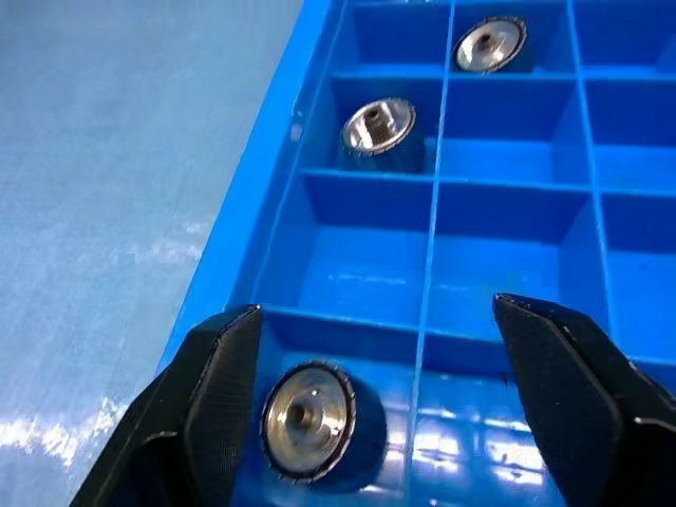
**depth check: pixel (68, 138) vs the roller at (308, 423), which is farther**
The farther one is pixel (68, 138).

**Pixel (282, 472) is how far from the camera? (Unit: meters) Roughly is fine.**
Somewhere near 0.12 m.

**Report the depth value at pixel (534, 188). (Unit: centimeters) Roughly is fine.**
14 cm, roughly.

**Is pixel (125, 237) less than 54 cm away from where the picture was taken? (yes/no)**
yes

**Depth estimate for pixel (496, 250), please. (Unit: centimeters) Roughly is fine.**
Somewhere near 17 cm.

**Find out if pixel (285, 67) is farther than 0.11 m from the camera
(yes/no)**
yes

